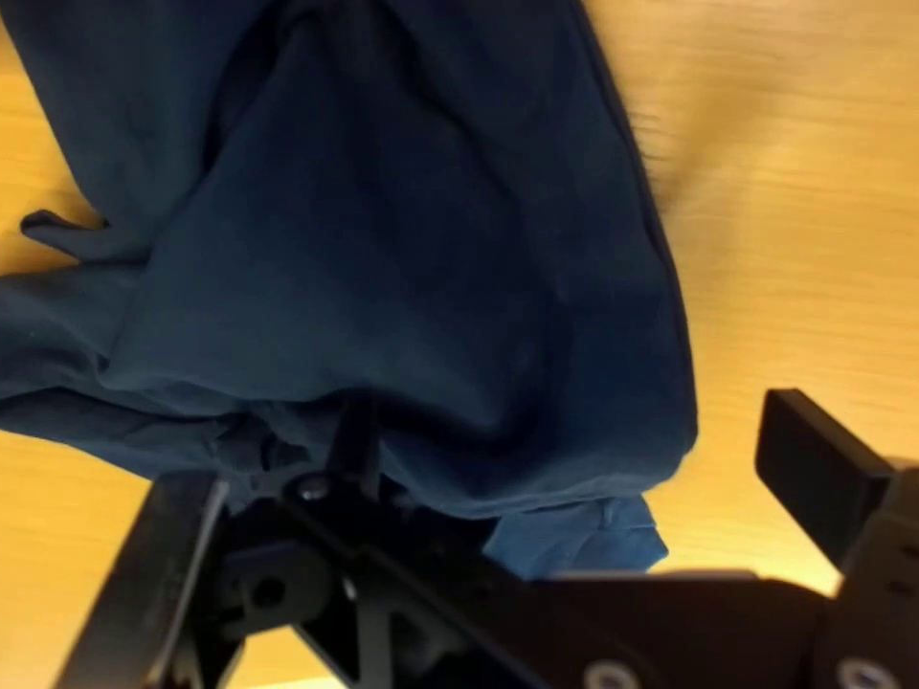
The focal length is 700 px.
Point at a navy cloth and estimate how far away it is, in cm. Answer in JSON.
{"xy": [354, 161], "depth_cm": 17.9}
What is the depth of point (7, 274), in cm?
23.8
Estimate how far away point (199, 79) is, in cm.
16.4
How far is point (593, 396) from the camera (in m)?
0.199
